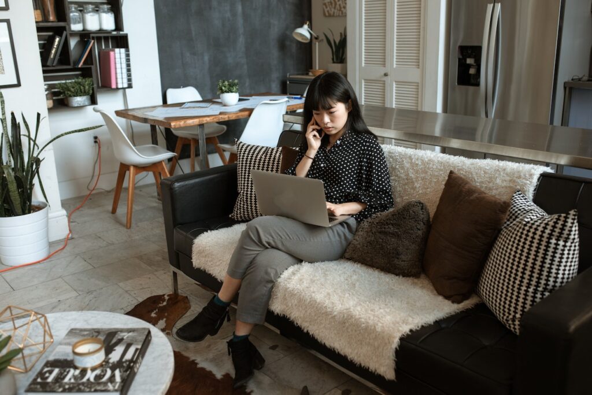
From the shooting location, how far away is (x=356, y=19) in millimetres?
4703

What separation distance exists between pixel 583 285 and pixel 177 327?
65.1 inches

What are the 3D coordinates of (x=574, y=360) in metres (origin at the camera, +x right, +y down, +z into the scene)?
(0.64, 0.37, 1.24)

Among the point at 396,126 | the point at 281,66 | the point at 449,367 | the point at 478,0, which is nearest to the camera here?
the point at 449,367

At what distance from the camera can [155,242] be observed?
11.5 ft

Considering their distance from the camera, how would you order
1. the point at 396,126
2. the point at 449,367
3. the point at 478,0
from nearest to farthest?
the point at 449,367 → the point at 396,126 → the point at 478,0

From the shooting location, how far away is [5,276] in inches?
120

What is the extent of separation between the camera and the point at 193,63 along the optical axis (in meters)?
5.01

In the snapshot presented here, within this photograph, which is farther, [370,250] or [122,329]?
[370,250]

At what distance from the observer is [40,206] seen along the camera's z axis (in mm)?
3295

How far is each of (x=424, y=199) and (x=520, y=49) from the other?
2.14 meters

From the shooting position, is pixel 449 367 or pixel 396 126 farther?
pixel 396 126

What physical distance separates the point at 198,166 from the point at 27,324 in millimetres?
3566

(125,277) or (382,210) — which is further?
(125,277)

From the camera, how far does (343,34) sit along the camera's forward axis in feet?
18.1

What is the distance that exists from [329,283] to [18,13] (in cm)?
251

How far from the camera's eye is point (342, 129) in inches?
87.7

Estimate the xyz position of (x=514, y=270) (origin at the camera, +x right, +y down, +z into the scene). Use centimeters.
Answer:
(61, 21, 153)

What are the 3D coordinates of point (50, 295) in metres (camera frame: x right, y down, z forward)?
(-1.26, 0.50, 2.79)

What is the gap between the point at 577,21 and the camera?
3.52 metres

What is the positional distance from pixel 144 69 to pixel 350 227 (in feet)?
10.6

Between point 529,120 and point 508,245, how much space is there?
2.50 metres

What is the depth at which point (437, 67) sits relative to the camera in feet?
13.7
